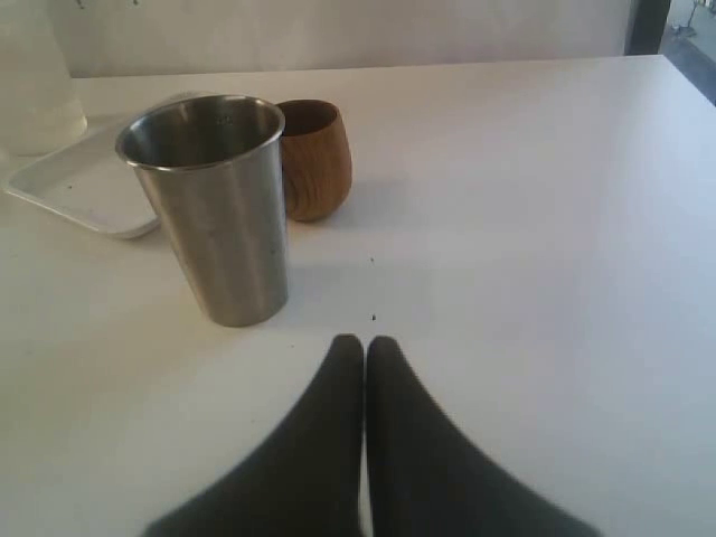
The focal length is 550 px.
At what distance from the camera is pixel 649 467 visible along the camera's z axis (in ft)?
0.826

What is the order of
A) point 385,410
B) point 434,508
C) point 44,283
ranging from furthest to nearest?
point 44,283
point 385,410
point 434,508

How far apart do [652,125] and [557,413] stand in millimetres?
361

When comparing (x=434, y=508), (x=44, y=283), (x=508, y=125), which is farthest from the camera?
(x=508, y=125)

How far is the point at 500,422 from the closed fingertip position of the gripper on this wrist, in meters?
0.180

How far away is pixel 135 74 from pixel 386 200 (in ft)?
1.606

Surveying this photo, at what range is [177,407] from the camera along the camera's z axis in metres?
0.299

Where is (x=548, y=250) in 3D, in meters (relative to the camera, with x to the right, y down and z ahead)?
(0.134, 0.004, 0.385)

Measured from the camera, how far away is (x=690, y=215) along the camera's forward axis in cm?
40.4

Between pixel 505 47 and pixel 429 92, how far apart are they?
0.455ft

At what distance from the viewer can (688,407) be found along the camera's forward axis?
27.5 centimetres

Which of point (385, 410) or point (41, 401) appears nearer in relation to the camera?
point (385, 410)

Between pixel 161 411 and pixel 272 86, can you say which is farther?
pixel 272 86

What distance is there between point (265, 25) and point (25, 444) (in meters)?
0.570

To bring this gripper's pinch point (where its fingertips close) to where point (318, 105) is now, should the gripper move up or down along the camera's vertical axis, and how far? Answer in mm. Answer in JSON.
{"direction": "up", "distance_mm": 139}

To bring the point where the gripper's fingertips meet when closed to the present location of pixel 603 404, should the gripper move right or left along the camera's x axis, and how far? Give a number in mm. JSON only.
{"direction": "right", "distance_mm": 123}

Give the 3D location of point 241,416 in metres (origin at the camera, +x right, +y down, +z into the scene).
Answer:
(-0.061, 0.090, 0.291)

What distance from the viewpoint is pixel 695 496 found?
0.239 metres

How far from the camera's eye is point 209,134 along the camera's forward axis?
326 mm

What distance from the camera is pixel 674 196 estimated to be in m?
0.425

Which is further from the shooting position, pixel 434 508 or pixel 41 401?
pixel 41 401

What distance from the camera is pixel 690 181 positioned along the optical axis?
0.439m

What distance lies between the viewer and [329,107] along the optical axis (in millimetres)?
413

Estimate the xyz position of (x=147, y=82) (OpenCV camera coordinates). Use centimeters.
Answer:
(-28.0, -21.7, 74.1)

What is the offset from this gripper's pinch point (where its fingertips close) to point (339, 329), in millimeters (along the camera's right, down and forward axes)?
(-12, 18, 217)

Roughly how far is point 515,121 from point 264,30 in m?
0.351

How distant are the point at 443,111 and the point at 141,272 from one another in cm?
35.3
